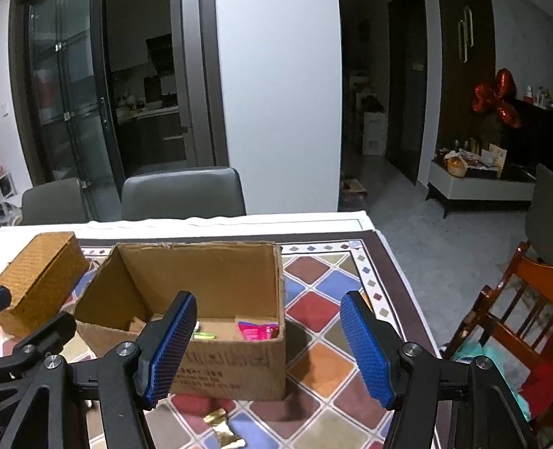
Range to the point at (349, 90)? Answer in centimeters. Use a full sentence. Relative to the camera, the point at (349, 90) sits at a depth of 339.2 cm.
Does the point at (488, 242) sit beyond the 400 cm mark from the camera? no
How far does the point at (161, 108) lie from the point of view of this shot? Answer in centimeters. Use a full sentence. The distance between the lens and the point at (161, 108) is 316.3 cm.
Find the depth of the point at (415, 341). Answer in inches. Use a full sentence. Measured from the camera, the point at (415, 341) is 13.8 in away.
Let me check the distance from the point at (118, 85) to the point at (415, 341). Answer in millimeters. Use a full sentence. The estimated distance from the point at (415, 341) to the point at (118, 85) is 4274 mm.
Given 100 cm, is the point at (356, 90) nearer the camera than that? no
